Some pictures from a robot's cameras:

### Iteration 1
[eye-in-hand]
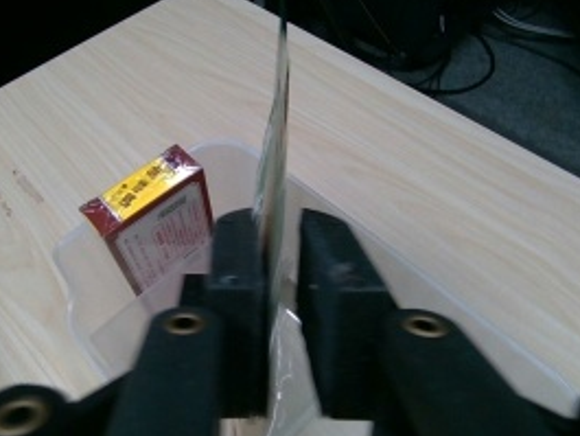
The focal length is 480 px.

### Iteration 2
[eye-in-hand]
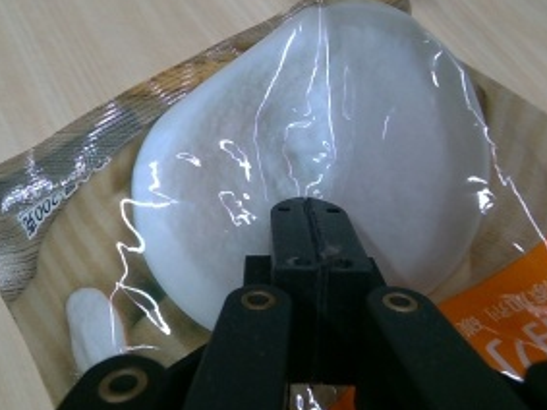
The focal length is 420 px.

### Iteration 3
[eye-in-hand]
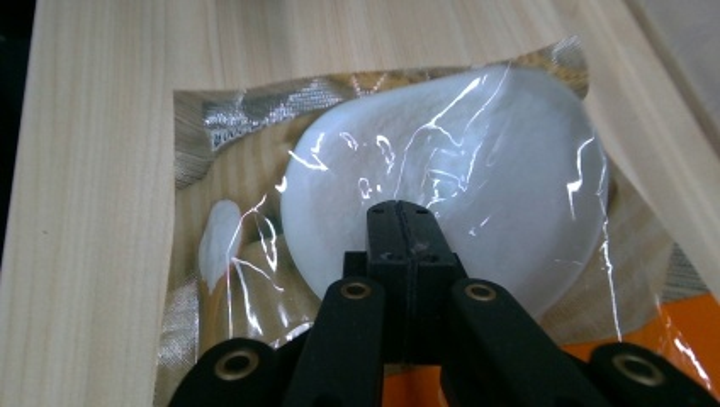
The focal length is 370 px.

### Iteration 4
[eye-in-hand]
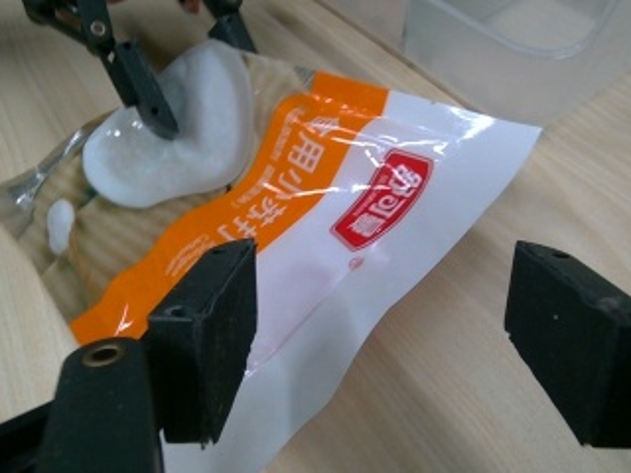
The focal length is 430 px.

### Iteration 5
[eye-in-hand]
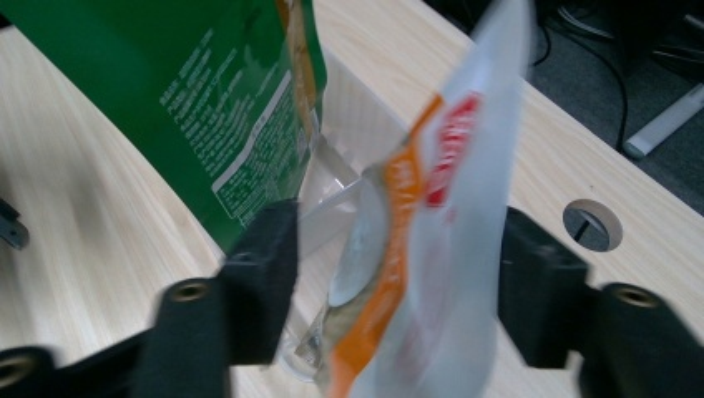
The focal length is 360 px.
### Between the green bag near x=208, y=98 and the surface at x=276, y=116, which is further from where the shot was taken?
The surface at x=276, y=116.

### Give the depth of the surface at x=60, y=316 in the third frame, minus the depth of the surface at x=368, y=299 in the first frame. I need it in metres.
0.045 meters.

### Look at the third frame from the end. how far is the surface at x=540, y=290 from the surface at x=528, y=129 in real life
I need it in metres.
0.049 meters.

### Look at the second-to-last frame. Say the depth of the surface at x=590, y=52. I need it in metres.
0.165 meters.

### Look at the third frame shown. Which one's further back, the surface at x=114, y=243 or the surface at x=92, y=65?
The surface at x=92, y=65.

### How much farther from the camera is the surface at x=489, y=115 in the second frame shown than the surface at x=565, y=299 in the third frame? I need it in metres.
0.025 meters.

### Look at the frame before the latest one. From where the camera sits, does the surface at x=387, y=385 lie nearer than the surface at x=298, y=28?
Yep.

